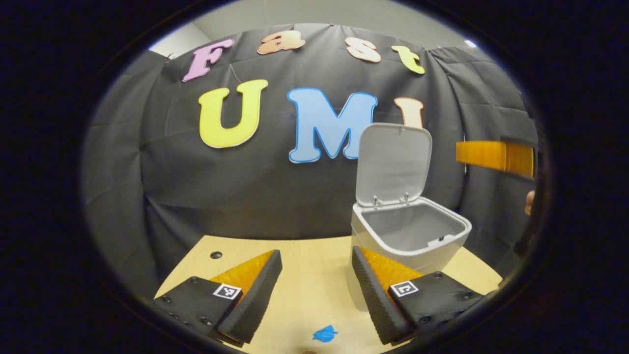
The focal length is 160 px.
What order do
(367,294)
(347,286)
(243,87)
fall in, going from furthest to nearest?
(243,87) → (347,286) → (367,294)

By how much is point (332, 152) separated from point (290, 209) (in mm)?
321

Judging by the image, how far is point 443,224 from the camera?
27.1 cm

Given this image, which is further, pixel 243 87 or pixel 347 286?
pixel 243 87

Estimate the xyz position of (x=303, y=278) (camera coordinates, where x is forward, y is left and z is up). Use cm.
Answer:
(40.3, 3.1, -35.2)

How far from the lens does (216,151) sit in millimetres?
579

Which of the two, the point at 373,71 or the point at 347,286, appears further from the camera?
the point at 373,71

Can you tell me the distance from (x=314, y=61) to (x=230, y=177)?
0.732 metres

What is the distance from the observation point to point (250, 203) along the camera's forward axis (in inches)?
24.74

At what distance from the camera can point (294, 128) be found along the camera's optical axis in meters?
0.598

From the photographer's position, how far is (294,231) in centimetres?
66.7

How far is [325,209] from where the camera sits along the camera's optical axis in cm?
66.3

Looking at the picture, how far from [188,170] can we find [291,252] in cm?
62.8

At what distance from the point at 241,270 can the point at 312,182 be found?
1.821 ft

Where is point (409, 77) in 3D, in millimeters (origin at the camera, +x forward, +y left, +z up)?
(603, -558, 672)

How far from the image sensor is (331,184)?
64.8cm

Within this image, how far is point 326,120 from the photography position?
0.602 m

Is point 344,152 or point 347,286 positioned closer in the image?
point 347,286

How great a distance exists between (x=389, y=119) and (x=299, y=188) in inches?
21.64

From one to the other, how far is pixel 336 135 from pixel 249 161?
1.230 feet

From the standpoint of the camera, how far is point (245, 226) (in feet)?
2.106

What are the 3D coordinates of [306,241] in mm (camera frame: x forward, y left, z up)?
(653, 33, -312)

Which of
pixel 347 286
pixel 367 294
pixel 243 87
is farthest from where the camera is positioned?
pixel 243 87
